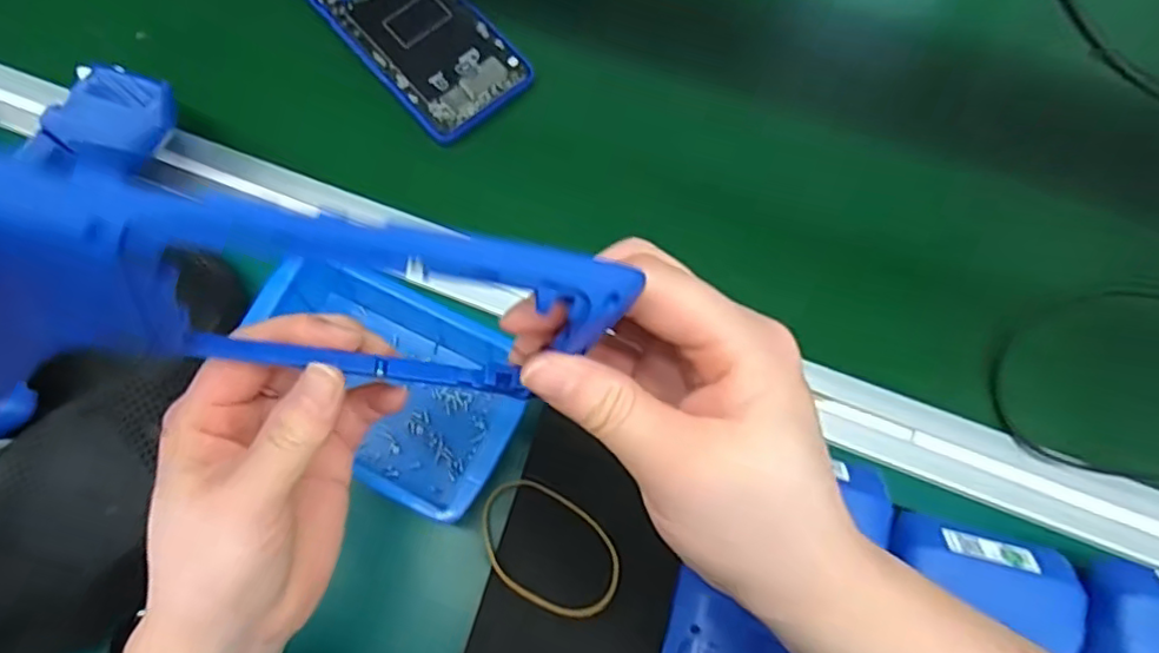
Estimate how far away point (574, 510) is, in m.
0.36
